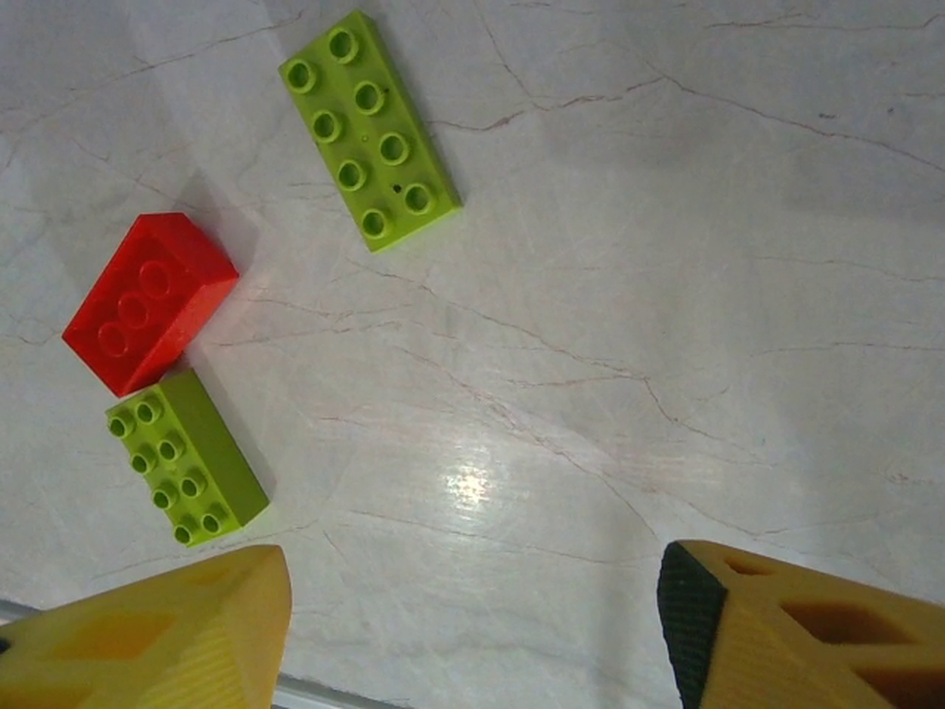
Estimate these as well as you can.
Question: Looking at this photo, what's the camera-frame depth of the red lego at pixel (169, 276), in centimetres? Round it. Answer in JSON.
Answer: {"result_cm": 19}

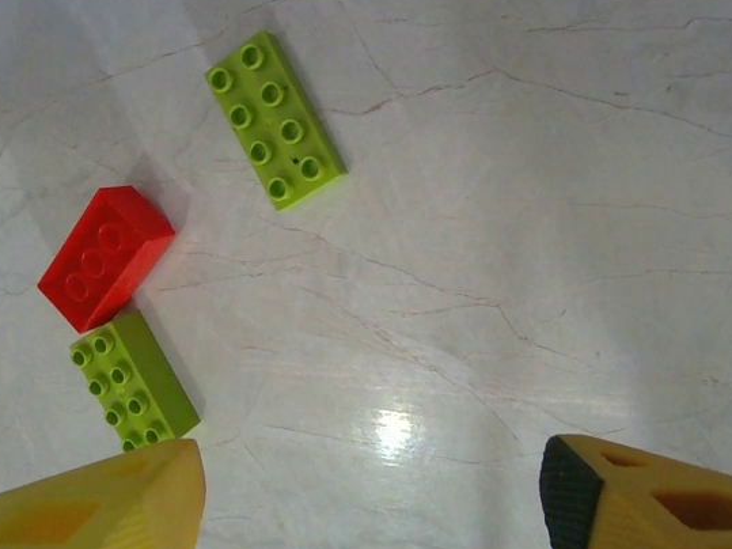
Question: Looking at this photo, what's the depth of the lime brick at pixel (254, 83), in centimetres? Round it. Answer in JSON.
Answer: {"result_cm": 21}

